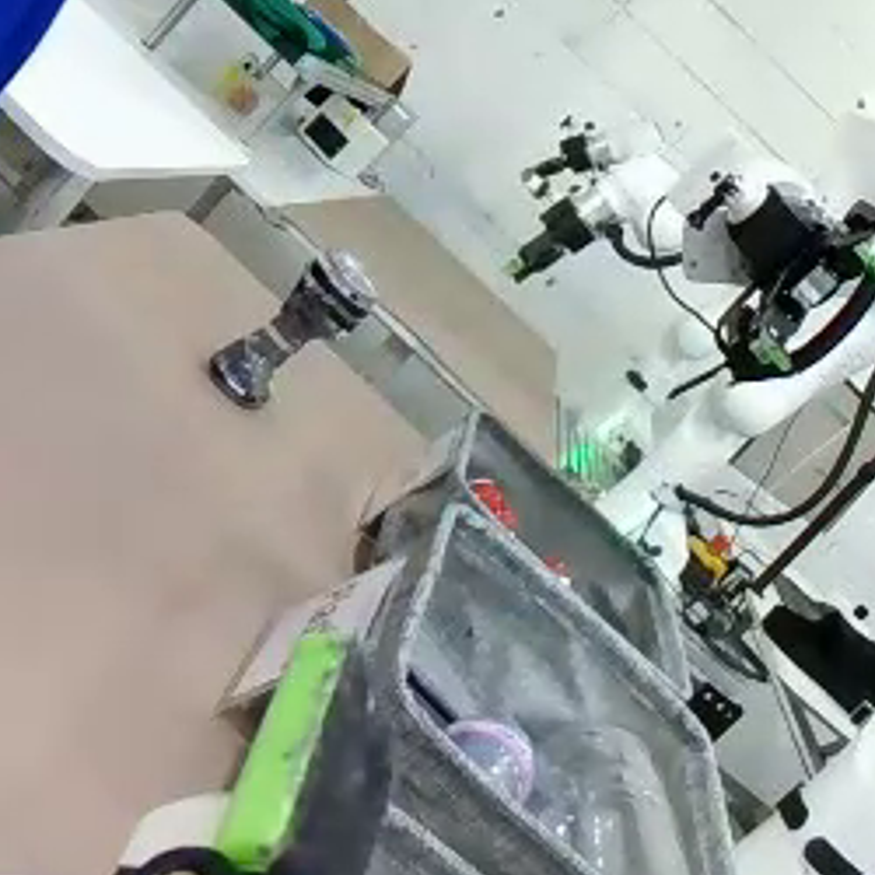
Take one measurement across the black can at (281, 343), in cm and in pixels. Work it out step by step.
True span ≈ 13.0 cm
Opposite edges: (227, 396), (358, 270)
Apparent span = sqrt((358 - 227)^2 + (396 - 270)^2) = 182 px
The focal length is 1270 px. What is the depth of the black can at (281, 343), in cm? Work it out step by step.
Depth = focal length * true span / apparent span = 1270 * 13.0 / 182 = 90.7 cm
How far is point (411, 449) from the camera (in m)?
1.13
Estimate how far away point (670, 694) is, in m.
0.75
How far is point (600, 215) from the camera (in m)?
2.11
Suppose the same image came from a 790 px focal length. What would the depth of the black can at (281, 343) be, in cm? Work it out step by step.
Depth = focal length * true span / apparent span = 790 * 13.0 / 182 = 56.4 cm
